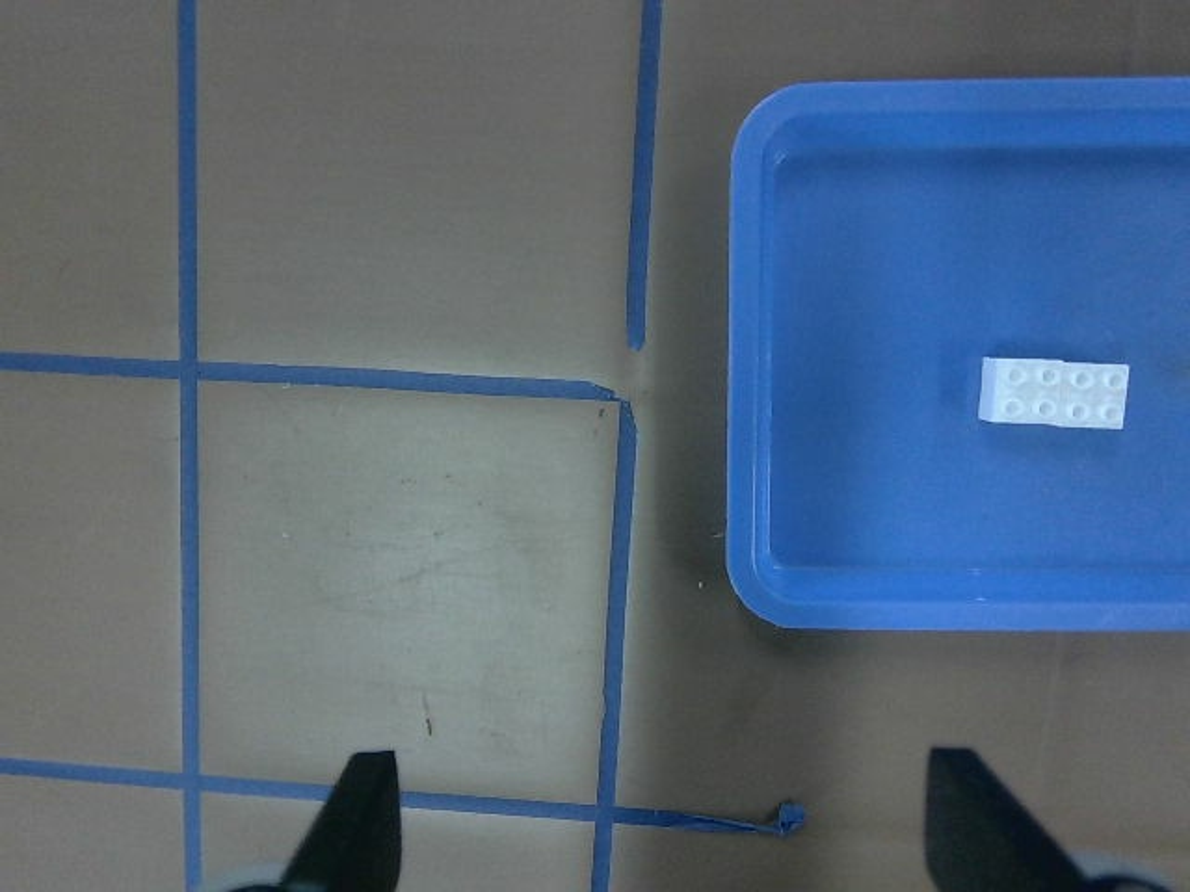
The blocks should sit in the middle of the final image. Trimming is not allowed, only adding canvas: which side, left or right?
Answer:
right
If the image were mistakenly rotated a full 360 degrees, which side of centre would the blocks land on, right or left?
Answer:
right
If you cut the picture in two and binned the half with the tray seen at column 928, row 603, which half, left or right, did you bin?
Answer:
right
